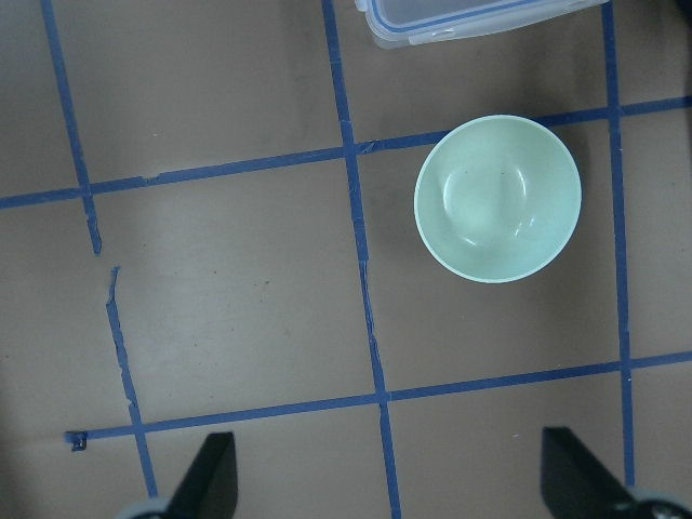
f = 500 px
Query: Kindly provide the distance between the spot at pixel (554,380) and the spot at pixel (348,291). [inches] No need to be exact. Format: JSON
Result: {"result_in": 9}
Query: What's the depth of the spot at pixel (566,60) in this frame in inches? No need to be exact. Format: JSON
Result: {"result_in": 17}
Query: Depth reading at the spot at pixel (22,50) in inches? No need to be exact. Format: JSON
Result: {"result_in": 17}
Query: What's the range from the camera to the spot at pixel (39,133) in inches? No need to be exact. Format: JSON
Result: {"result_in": 18}
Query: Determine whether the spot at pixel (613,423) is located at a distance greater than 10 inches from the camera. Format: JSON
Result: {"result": true}
